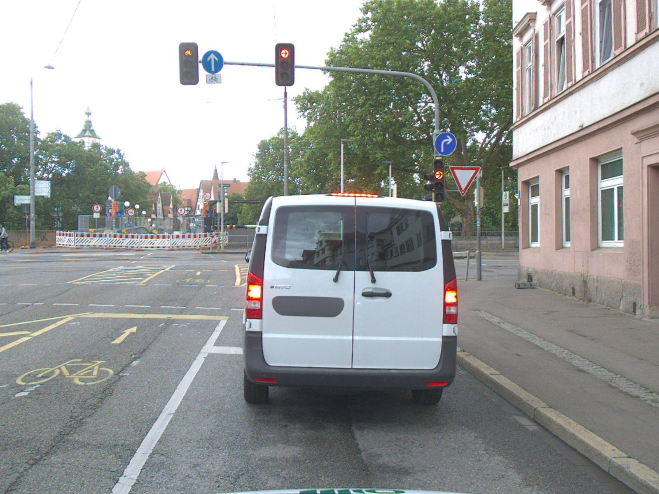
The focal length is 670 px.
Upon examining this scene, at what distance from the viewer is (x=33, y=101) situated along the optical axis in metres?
45.2

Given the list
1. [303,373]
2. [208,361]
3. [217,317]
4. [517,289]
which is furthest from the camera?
[517,289]

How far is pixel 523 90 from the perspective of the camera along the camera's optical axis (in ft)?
61.9

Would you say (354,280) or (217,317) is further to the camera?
(217,317)

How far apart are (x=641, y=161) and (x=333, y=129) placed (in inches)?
1327

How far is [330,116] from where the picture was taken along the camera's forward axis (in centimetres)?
4421

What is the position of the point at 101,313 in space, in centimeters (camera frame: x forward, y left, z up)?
(1196, 412, -115)

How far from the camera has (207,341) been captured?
30.9 ft

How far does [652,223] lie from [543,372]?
5494 mm

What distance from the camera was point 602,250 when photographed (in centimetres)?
1381

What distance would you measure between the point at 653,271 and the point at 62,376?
9.55 meters

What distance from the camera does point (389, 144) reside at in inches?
1665

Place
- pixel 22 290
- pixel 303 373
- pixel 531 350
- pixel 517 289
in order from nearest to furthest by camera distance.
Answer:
pixel 303 373 < pixel 531 350 < pixel 22 290 < pixel 517 289

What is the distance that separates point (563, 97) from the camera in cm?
1559

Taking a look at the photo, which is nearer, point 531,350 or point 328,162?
point 531,350

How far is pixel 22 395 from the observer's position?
20.4 ft

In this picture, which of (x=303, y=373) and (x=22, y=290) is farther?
(x=22, y=290)

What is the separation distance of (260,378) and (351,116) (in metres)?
38.4

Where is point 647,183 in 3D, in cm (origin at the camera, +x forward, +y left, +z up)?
(1163, -551, 105)

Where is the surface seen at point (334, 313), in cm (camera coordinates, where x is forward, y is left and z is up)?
(541, -4, -52)

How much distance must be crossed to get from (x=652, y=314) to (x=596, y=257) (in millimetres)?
2613

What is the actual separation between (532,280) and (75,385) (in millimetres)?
14416

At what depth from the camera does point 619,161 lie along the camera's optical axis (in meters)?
13.4
